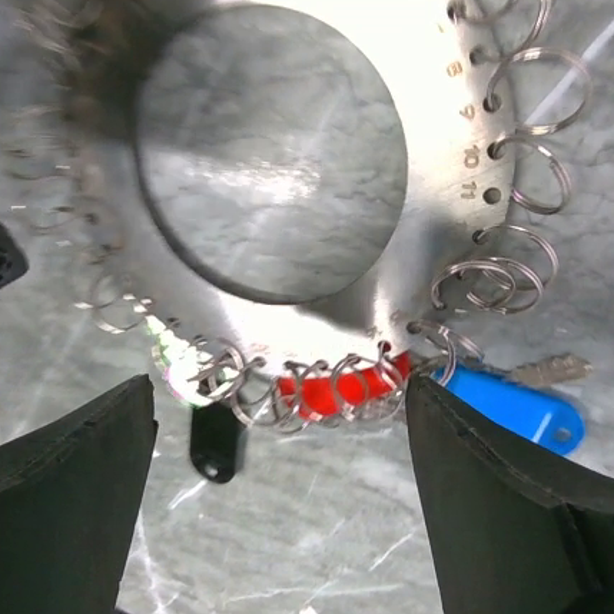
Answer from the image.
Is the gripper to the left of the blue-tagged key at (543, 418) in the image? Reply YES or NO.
YES
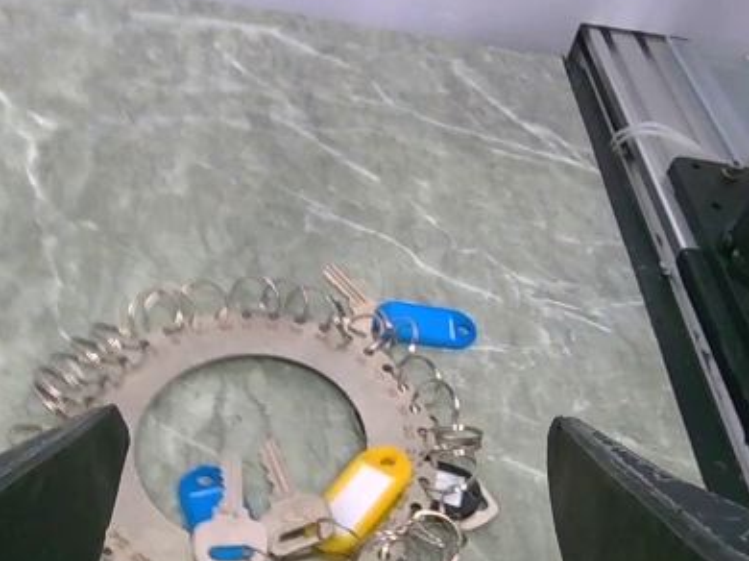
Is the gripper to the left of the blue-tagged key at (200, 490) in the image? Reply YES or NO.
NO
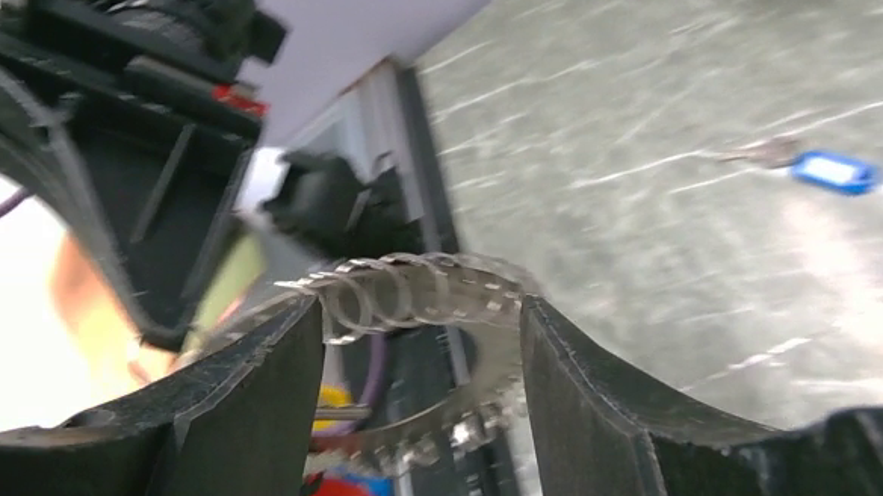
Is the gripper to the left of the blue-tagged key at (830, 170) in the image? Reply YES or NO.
YES
